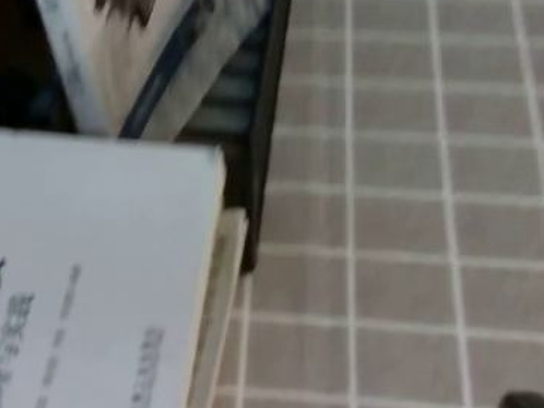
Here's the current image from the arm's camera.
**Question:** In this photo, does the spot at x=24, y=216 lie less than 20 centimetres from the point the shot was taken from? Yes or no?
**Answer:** No.

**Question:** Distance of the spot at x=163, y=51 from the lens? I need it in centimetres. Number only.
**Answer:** 45.1

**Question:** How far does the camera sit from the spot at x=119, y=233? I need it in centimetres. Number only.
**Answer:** 33.1

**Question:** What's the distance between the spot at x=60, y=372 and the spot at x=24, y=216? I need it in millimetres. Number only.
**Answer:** 65

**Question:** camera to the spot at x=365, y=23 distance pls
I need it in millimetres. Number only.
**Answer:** 556

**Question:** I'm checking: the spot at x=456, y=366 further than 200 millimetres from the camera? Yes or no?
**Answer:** Yes.

